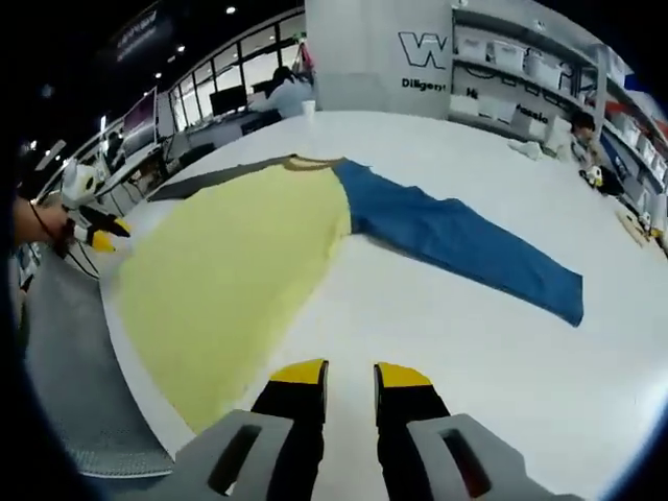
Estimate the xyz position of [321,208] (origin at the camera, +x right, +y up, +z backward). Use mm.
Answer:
(-32, 69, -278)

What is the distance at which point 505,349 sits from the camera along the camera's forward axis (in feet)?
0.44

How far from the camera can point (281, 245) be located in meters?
0.23

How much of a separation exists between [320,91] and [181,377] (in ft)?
4.43

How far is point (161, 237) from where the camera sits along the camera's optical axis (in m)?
0.28

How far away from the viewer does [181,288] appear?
19.9 cm

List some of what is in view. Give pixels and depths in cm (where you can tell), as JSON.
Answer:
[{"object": "blue sleeve", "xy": [459, 245], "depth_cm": 21.7}, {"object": "wall", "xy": [360, 52]}]

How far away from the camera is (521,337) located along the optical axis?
0.14 metres

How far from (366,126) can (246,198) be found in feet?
1.65

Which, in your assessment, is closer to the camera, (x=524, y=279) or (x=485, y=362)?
(x=485, y=362)

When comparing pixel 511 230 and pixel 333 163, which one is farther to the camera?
pixel 333 163

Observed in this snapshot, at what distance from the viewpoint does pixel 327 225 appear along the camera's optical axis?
0.25m

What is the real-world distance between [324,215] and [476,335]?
211mm

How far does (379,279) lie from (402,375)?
11.2 cm

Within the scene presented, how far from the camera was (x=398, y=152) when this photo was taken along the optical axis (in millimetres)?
420

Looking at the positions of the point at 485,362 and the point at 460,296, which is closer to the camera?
the point at 485,362

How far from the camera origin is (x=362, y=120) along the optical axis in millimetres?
706

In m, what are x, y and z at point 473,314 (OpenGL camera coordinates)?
(0.106, -0.045, -0.160)
